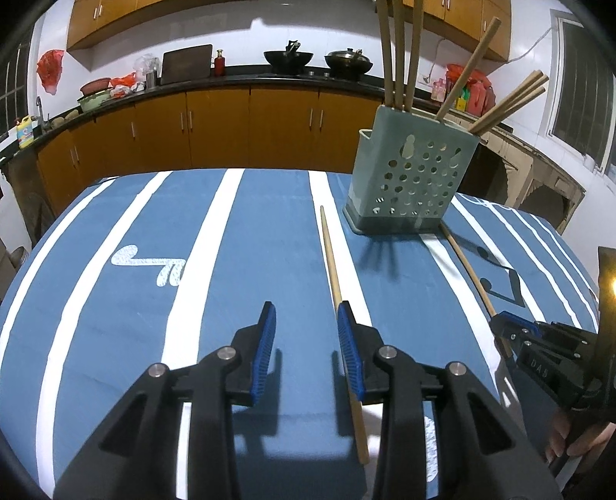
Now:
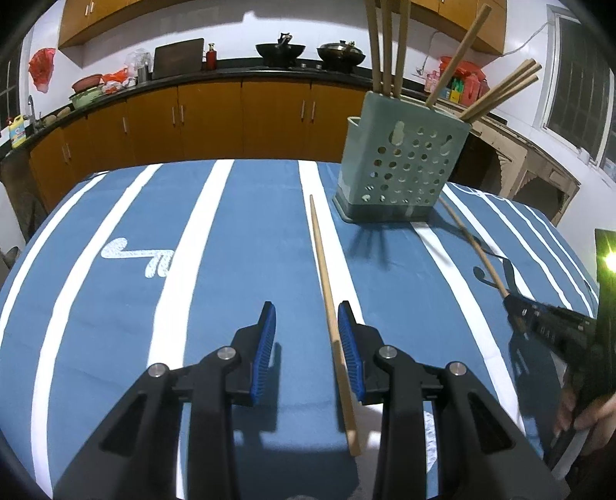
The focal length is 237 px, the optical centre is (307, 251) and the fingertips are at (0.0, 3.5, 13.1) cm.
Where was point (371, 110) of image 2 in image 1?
[383, 124]
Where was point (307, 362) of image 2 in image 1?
[313, 371]
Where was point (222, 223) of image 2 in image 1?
[233, 233]
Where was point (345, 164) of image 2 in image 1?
[355, 176]
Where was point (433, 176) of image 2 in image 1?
[442, 188]
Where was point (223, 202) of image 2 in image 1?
[234, 212]
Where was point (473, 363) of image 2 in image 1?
[474, 367]
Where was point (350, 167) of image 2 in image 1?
[361, 180]
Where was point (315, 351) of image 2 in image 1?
[320, 362]
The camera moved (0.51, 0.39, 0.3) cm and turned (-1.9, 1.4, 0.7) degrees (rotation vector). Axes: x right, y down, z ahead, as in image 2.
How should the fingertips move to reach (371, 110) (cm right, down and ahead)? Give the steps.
In image 1: (383, 124)
Lens distortion: too large to triangulate
Estimated depth ≈ 17.7 cm
Right of the camera ≈ 5.7 cm
Down from the camera ≈ -12.4 cm
From the fingertips = (right, down, depth) − fingertips = (5.7, -12.4, 17.7) − (0.0, 3.5, 13.1) = (5.7, -15.9, 4.6) cm
Between the fingers? no
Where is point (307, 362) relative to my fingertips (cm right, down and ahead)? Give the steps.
In image 1: (313, 371)
Lens distortion: small
Corrected for the turn = (313, 371) rotated by (1.9, -1.4, -0.7) degrees = (309, 361)
Disparity in x = 309 − 307 = 2 px, too small to triangulate
Estimated depth ≈ 14.7 cm
Right of the camera ≈ 0.0 cm
Down from the camera ≈ 7.5 cm
From the fingertips = (right, down, depth) − fingertips = (0.0, 7.5, 14.7) − (0.0, 3.5, 13.1) = (0.0, 4.0, 1.6) cm
Between the fingers? no
